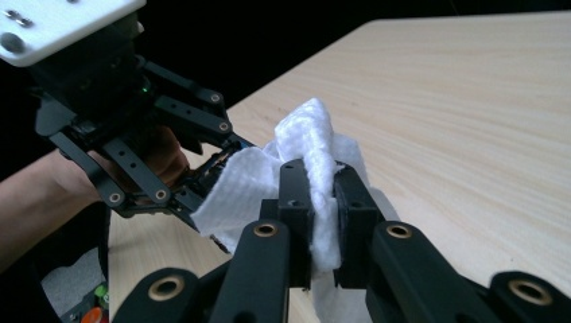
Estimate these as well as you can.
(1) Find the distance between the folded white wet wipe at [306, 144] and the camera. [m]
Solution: around 0.108 meters
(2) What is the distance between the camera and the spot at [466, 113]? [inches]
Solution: around 11.1 inches
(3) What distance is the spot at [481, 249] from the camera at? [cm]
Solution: around 18.2 centimeters
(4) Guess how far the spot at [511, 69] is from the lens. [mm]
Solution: around 310 millimeters
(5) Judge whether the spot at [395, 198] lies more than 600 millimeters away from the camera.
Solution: no
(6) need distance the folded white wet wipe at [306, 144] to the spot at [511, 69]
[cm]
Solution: around 32.3 centimeters
